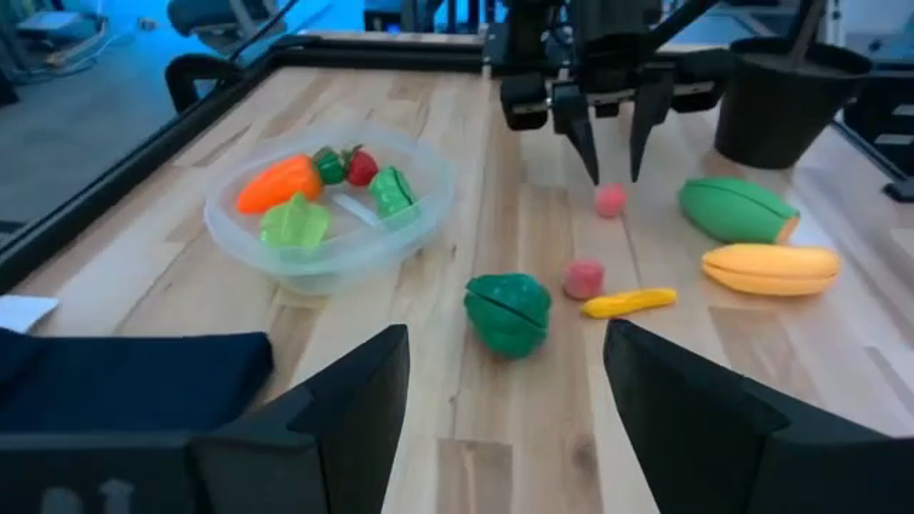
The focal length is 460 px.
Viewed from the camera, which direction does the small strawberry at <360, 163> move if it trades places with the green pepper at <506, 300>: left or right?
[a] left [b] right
b
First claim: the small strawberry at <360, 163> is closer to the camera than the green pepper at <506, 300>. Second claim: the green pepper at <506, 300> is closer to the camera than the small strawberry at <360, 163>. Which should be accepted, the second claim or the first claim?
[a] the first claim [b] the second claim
b
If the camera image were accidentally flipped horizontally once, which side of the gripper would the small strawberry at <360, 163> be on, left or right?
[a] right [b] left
a
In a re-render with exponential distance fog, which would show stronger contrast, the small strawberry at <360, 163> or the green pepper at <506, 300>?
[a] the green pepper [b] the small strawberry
a
